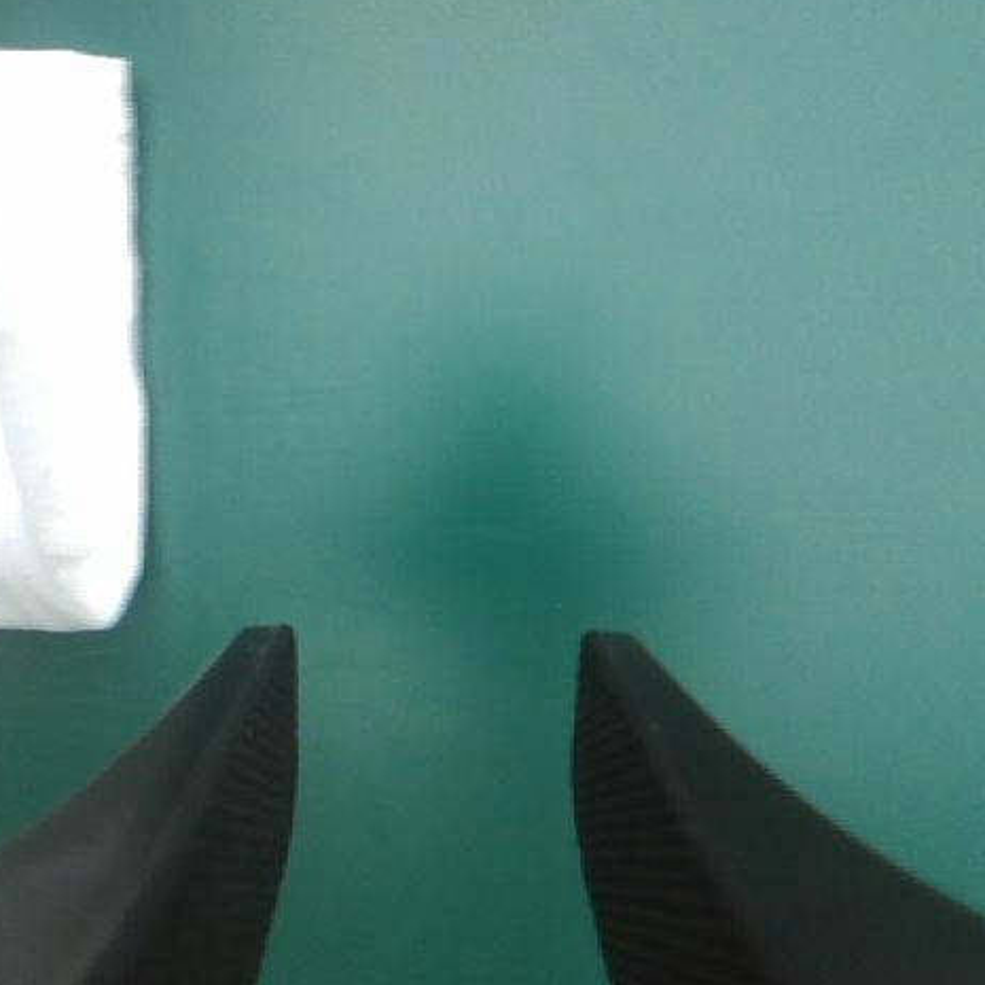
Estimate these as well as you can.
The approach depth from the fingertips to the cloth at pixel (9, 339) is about 11.6 cm.
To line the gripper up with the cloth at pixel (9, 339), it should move 9.1 cm to the left and 1.1 cm up.
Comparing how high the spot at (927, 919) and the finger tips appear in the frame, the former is lower.
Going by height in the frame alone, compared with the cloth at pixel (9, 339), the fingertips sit lower.
